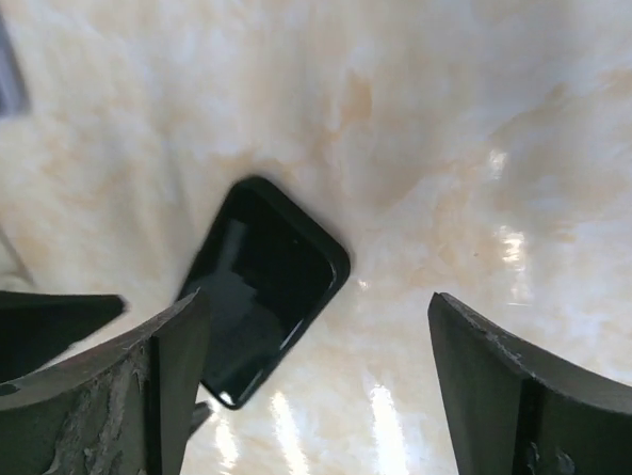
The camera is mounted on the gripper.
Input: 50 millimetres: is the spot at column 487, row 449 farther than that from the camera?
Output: Yes
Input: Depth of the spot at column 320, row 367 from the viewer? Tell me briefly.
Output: 264 millimetres from the camera.
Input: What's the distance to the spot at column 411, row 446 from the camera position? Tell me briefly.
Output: Around 249 millimetres.
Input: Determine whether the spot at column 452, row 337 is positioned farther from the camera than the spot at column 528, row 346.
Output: Yes
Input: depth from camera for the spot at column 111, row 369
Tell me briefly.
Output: The spot at column 111, row 369 sits about 84 millimetres away.
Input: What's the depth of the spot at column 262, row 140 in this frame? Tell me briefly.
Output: It's 230 millimetres away.
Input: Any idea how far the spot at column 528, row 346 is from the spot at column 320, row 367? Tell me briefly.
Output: 179 millimetres
